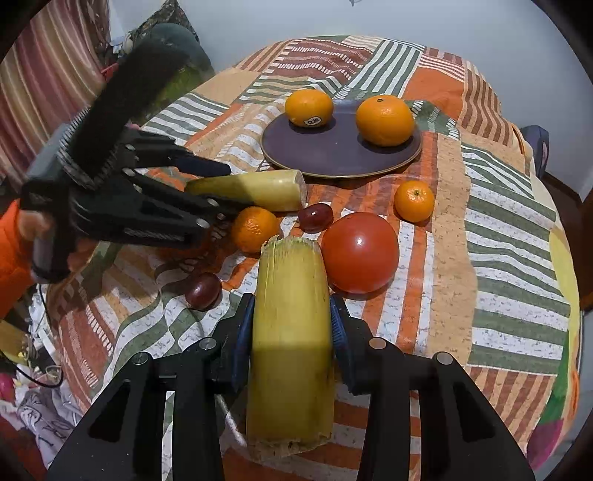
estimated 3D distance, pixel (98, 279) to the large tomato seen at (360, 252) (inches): 9
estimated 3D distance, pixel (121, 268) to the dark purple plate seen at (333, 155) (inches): 10
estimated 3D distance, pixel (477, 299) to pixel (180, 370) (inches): 6
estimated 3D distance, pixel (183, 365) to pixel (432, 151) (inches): 11
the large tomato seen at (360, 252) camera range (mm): 118
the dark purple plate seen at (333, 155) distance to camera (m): 0.23
